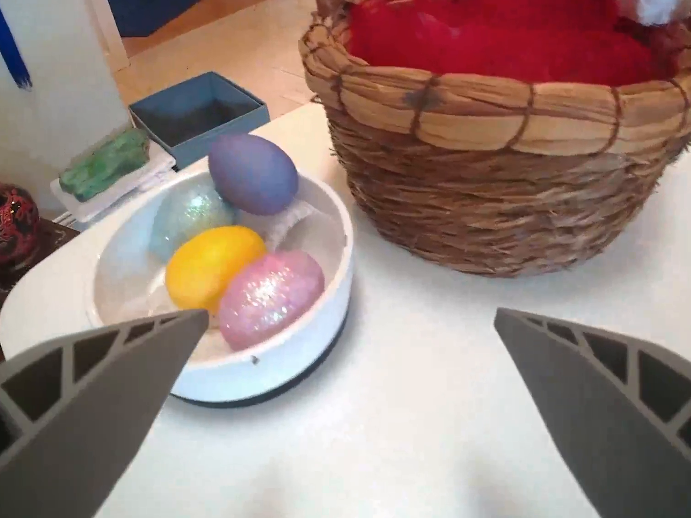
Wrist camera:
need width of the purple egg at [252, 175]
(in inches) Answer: It measures about 2.0in.
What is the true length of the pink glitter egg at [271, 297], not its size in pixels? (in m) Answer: Best guess, 0.054m.
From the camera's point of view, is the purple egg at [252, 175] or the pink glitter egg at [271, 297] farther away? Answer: The purple egg is farther.
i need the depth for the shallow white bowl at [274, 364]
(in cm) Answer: It's 19.3cm away.
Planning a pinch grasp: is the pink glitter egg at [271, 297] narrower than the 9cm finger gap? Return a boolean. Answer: true
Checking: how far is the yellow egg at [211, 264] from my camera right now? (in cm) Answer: 21.5cm, roughly.
